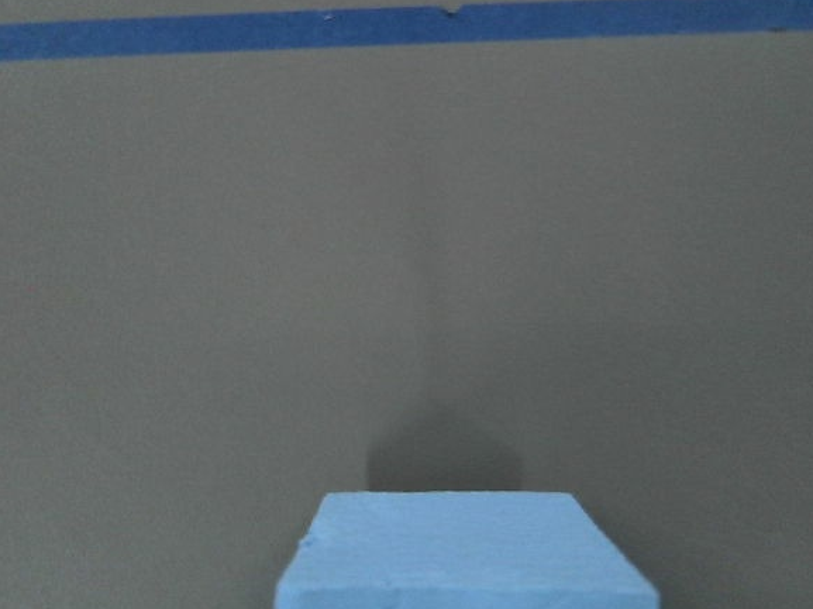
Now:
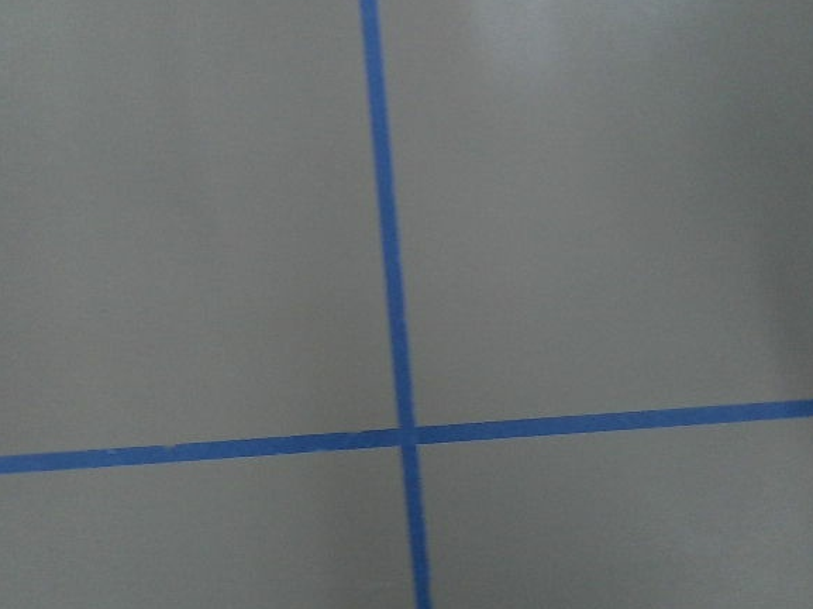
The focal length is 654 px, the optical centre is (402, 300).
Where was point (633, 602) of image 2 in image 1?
out of view
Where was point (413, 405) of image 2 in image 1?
out of view
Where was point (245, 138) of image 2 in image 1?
out of view
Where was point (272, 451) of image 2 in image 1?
[661, 35]
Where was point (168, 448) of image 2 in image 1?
[442, 22]
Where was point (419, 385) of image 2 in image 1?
out of view
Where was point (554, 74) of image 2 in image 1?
out of view
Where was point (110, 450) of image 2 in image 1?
[320, 22]
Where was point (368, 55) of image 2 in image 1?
out of view
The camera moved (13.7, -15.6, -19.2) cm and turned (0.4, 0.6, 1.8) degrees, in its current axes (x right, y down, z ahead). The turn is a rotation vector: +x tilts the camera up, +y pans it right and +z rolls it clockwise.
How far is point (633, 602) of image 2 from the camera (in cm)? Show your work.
Match in image 1: out of view, so can't triangulate
Estimated depth ≈ 36.7 cm
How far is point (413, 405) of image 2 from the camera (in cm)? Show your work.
Match in image 1: out of view, so can't triangulate
Estimated depth ≈ 36.7 cm
